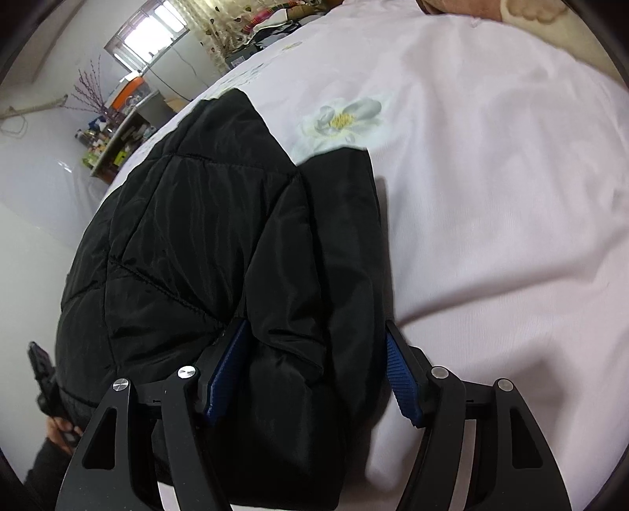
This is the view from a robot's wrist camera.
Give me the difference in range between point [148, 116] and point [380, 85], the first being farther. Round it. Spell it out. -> ninety-four centimetres
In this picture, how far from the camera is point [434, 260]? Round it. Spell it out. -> eleven centimetres
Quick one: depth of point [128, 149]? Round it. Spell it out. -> one hundred twenty-eight centimetres
